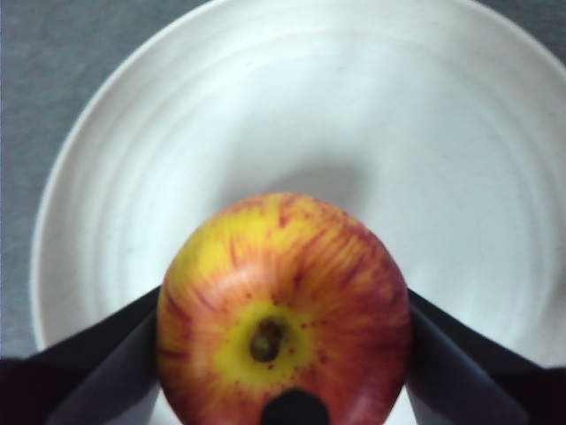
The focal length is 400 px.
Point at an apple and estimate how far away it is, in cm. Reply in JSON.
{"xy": [284, 297], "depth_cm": 8.7}
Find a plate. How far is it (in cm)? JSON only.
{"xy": [411, 112], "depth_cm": 15.9}
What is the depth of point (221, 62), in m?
0.157
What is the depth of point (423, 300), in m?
0.104
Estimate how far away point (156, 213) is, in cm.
15.9
